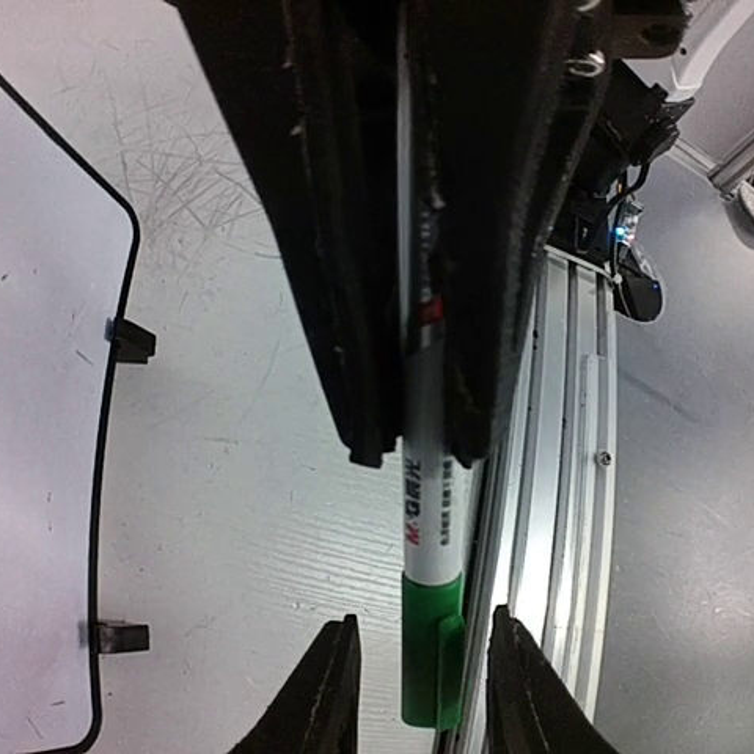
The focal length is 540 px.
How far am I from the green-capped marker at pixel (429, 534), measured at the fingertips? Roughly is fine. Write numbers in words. Three centimetres
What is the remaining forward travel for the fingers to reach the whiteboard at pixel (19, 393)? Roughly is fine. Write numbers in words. Ten centimetres
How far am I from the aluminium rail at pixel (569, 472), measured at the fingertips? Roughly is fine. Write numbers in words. Twenty-eight centimetres
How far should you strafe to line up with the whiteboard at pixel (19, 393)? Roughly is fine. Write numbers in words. Eighteen centimetres to the left
